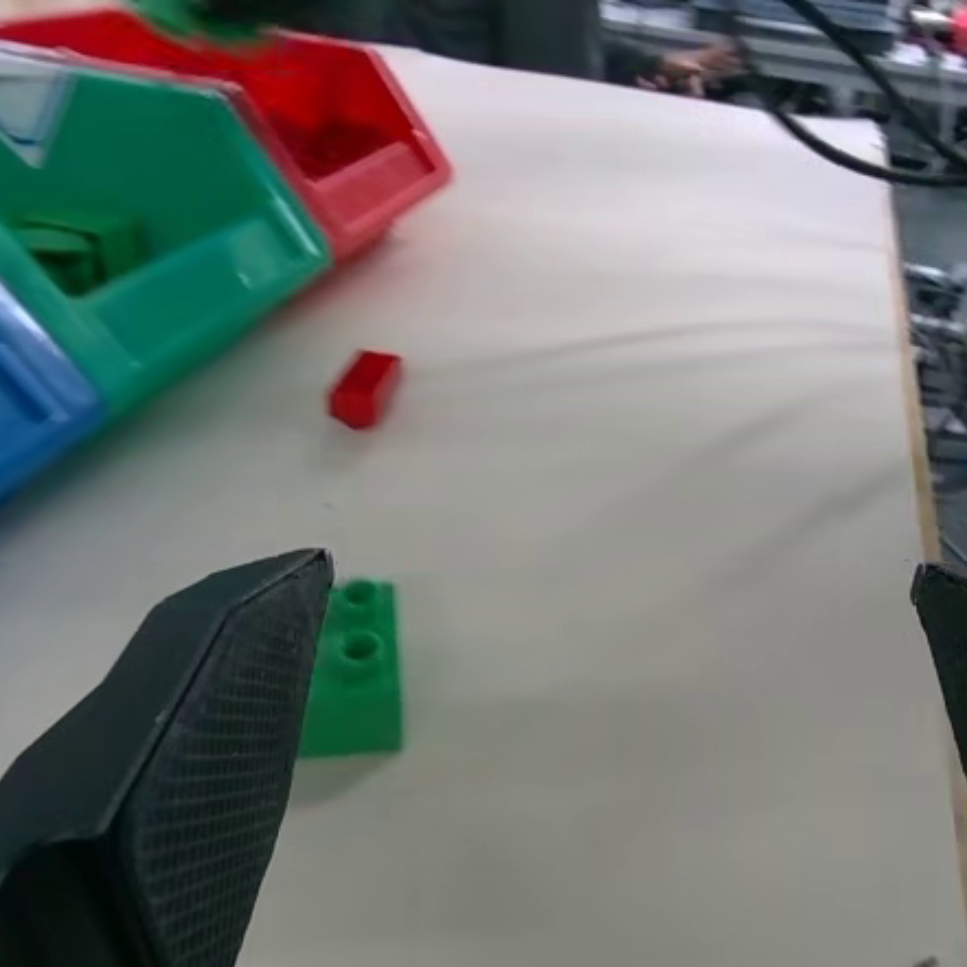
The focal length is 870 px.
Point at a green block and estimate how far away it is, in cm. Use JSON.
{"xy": [356, 685], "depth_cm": 16.5}
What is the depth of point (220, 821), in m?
0.07
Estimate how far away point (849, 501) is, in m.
0.27
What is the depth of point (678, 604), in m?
0.22
